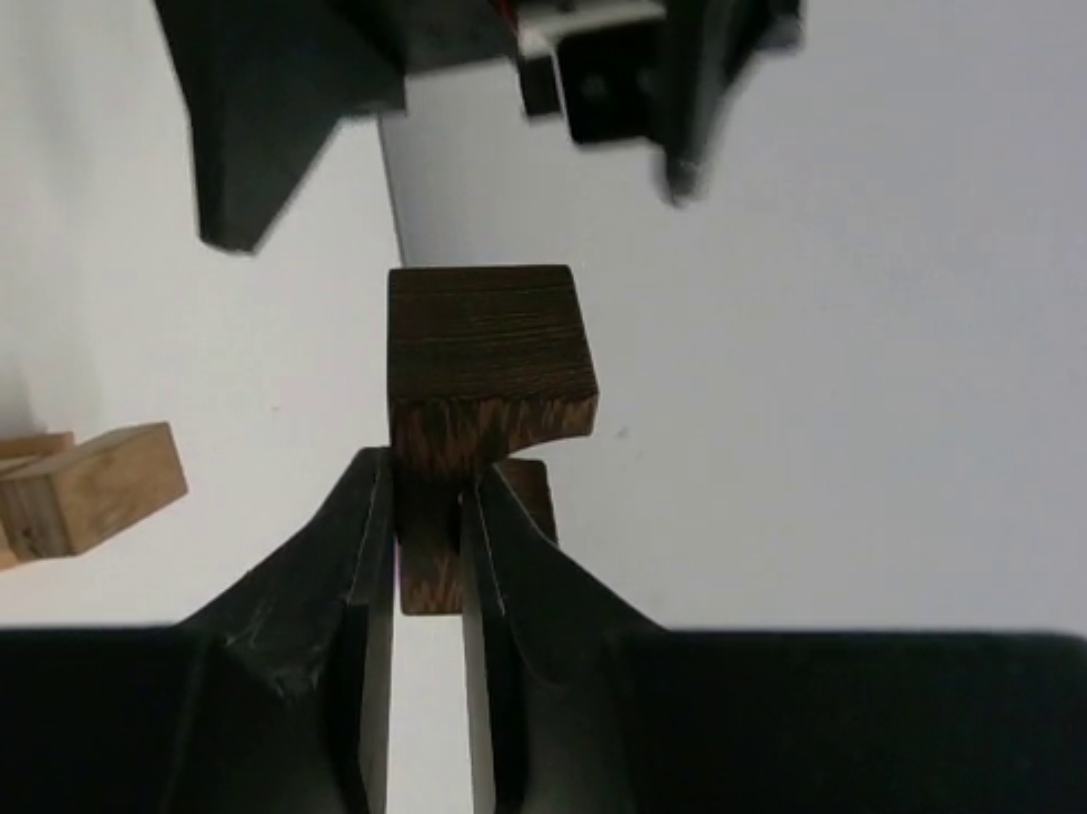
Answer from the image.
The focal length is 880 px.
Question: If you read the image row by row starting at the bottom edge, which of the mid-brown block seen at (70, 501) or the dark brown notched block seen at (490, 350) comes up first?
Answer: the mid-brown block

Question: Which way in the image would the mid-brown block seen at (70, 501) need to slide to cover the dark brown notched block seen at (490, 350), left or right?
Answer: right

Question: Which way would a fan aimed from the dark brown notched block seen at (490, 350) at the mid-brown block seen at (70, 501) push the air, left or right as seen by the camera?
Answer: left

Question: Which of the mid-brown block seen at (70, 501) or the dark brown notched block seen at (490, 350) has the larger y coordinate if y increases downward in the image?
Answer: the mid-brown block

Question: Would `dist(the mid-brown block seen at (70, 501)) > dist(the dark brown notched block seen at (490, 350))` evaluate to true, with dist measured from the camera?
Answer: yes

